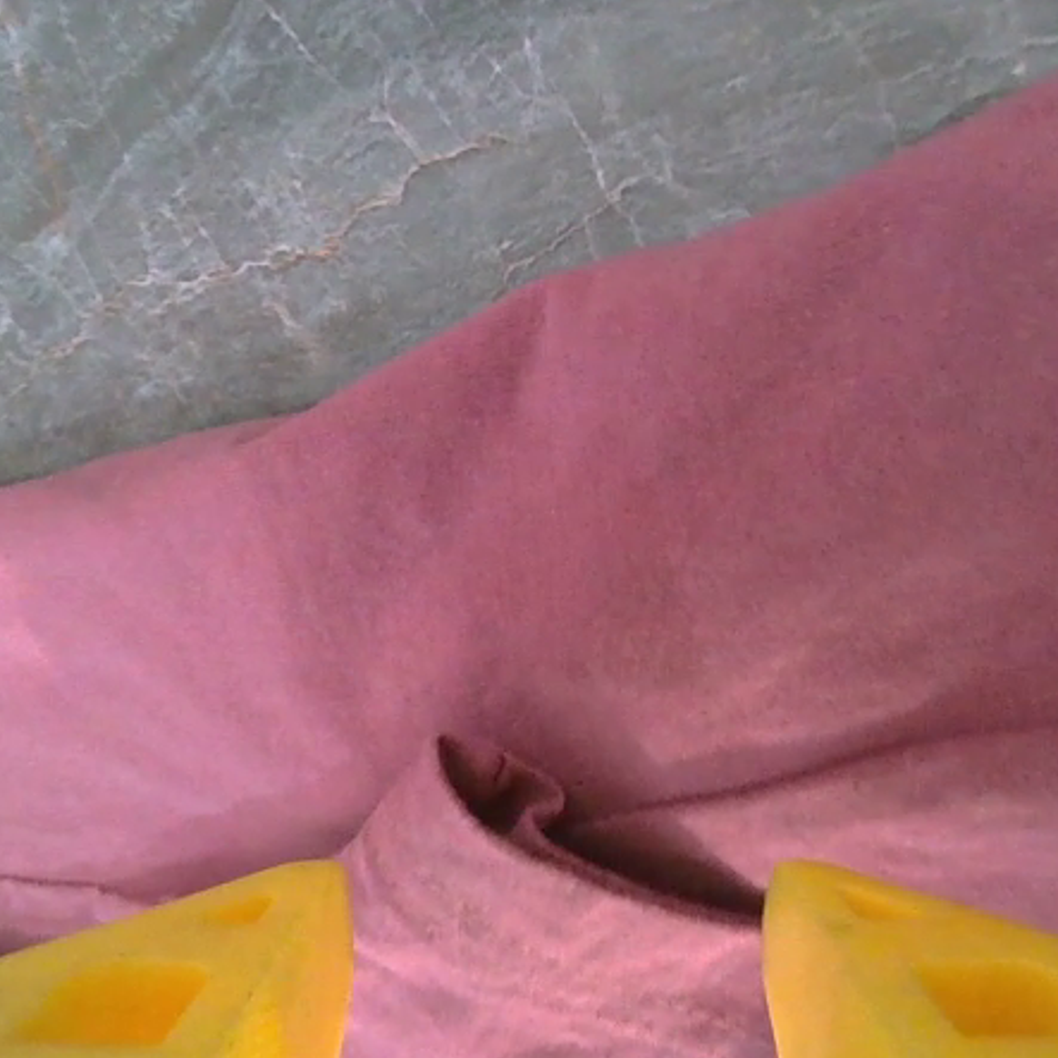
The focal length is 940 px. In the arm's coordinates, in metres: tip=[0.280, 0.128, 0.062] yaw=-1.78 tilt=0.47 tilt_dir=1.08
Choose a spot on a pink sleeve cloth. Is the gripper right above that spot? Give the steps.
Pink sleeve cloth: at (860, 526)
Where the gripper would land: (636, 795)
Error right in the picture ≈ 0.023 m
Error up in the picture ≈ 0.037 m
Picture right, in the arm's axes = (cos(yaw), sin(yaw)) = (cos(-1.78), sin(-1.78)) = (-0.208, -0.978)
Picture up, in the arm's axes = (-sin(yaw), cos(yaw)) = (0.978, -0.208)
Move = error right · picture right + error up · picture up = 0.023 · (-0.208, -0.978) + 0.037 · (0.978, -0.208) = (0.031, -0.030) m
New position = tip + move = (0.280, 0.128) + (0.031, -0.030) = (0.311, 0.098) m
Length of the move = √(0.031² + (-0.030)²) = 0.043 m
Lined up (within 0.02 m)? 0.043 ≥ 0.02, so no
